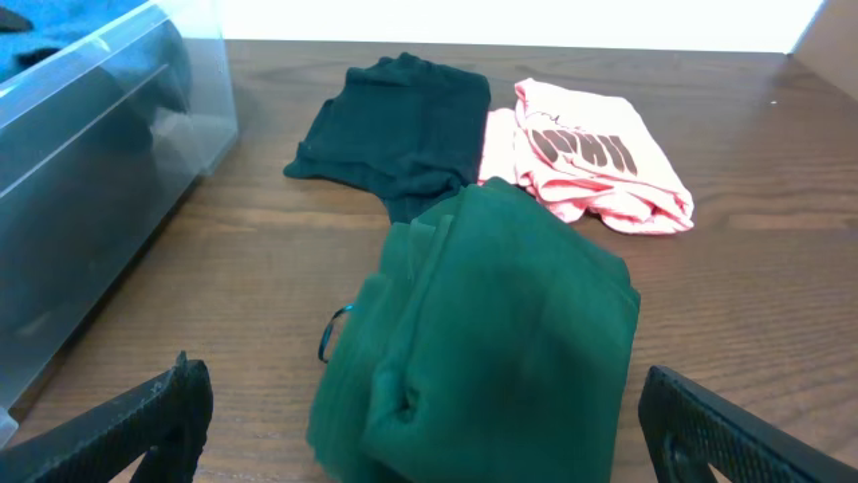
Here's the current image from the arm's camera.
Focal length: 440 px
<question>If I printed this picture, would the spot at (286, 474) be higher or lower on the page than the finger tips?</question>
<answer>Lower</answer>
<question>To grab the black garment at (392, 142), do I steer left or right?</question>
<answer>Left</answer>
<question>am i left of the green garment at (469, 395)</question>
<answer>Yep</answer>
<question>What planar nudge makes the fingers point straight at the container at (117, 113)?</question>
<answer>Left: 6.9 inches, up: 1.4 inches</answer>
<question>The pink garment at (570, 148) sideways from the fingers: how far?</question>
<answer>Right: 4.2 inches</answer>
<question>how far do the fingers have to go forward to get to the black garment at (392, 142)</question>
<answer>11.5 inches</answer>
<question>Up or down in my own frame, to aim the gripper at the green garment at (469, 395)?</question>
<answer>Down</answer>
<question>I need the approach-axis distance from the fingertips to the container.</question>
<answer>7.0 inches</answer>
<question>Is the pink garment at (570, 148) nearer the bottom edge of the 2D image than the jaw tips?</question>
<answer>Nope</answer>
